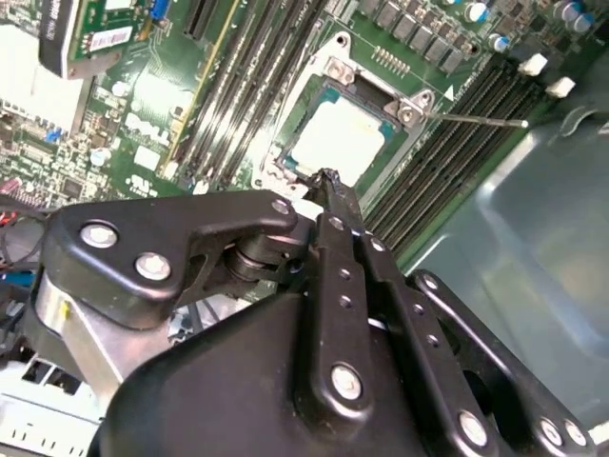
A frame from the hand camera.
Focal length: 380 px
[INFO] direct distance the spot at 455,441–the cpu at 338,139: 17.4 centimetres.
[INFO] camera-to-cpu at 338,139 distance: 21.4 centimetres.
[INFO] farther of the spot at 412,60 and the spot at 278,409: The spot at 412,60.
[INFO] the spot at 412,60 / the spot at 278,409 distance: 19.1 centimetres.
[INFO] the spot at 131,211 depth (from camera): 8.2 centimetres.
